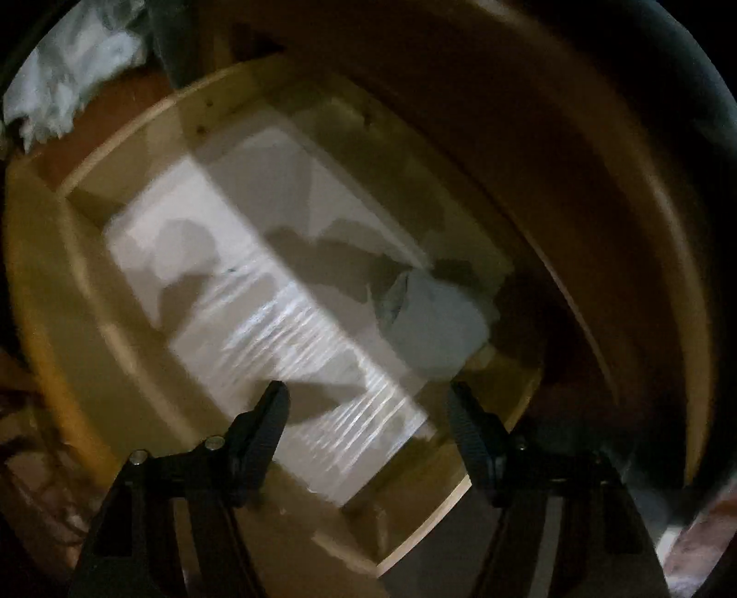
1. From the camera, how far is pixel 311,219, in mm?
about 217mm
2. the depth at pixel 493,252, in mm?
about 259mm
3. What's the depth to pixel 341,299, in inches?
about 8.3in
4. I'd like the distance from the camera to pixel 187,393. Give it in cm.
about 15.7cm
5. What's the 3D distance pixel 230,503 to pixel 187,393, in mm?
about 134mm
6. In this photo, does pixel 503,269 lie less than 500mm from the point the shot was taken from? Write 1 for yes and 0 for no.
1
